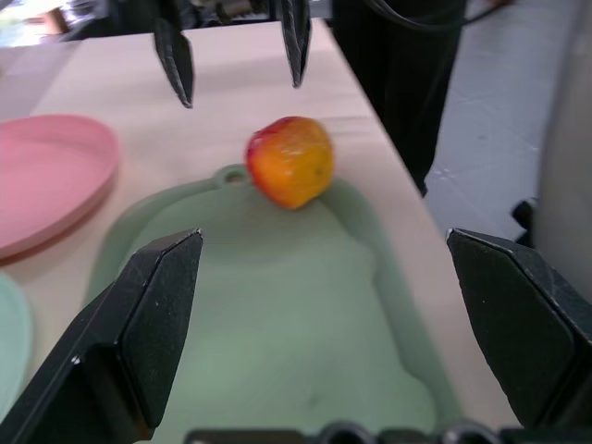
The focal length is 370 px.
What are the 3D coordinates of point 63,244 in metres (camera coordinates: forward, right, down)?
(0.270, -0.172, 0.016)

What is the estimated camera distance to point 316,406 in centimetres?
18.6

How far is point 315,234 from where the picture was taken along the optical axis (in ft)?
0.876

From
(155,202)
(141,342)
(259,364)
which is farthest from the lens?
(155,202)

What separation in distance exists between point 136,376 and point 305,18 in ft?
0.665

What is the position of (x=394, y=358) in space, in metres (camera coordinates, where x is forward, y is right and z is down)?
(0.201, 0.055, 0.075)

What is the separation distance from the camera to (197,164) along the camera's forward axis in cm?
33.2

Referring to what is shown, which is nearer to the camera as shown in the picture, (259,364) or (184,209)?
(259,364)

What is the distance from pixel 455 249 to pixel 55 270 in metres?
0.263

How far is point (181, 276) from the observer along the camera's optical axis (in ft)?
0.277

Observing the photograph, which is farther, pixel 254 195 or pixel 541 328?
pixel 254 195

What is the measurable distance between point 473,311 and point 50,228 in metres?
0.271

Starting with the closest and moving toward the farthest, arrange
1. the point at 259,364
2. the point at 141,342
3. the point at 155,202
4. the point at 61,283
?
1. the point at 141,342
2. the point at 259,364
3. the point at 61,283
4. the point at 155,202

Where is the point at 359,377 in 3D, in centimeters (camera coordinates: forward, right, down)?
(19.4, 3.5, 8.3)

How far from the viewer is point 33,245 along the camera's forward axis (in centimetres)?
25.6

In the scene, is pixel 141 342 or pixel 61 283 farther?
pixel 61 283

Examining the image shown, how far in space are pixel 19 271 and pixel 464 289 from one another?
11.24 inches

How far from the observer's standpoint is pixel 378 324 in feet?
0.708

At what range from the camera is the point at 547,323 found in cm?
6.4

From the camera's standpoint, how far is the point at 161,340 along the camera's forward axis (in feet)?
0.236

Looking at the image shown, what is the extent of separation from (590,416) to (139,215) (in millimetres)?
285

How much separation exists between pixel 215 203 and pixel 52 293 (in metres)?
0.127

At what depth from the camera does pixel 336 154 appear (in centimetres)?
33.9
